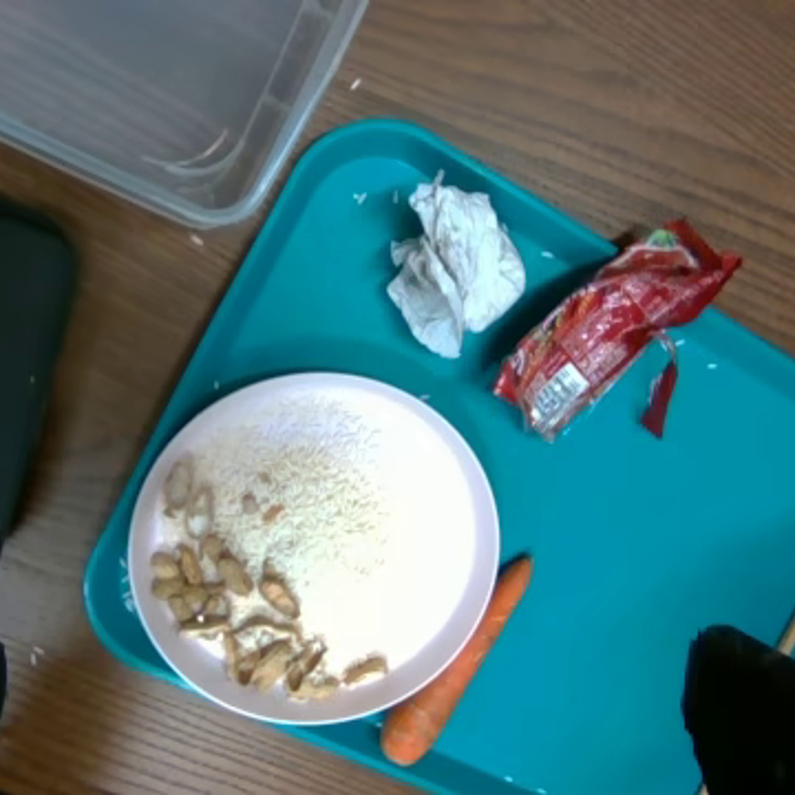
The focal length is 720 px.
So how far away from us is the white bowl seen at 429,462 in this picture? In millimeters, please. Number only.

368

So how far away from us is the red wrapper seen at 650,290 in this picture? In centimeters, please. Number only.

35.3

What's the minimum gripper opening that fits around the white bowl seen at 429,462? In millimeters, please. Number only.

186

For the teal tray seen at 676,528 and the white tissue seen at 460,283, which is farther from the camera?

teal tray

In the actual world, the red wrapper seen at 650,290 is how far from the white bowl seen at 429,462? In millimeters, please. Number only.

138

